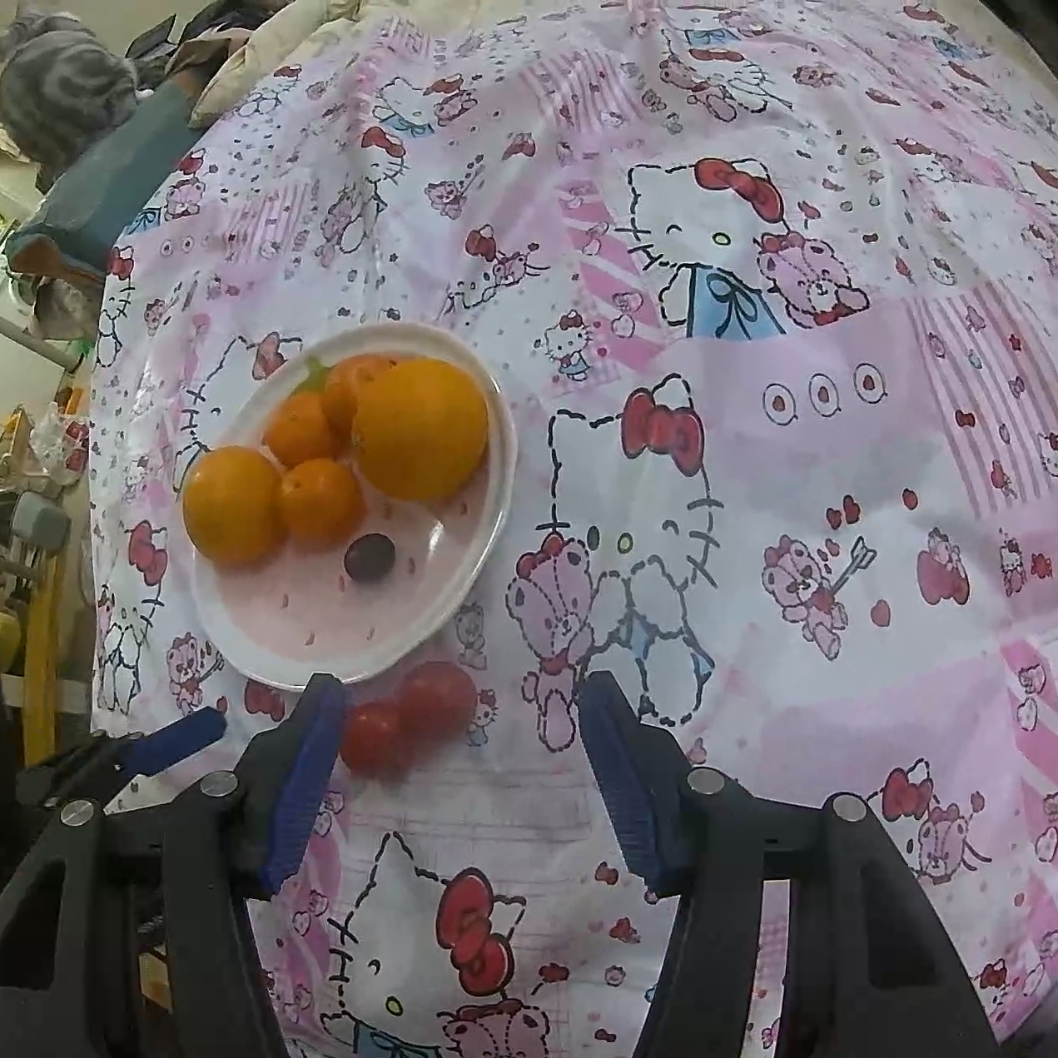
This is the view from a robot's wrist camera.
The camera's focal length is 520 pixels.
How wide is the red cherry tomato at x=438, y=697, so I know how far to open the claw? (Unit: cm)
3.2 cm
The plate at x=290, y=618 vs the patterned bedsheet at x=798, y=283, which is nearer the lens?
the patterned bedsheet
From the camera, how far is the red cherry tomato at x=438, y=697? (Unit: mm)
195 mm
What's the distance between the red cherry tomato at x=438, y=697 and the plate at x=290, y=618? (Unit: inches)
4.1 in
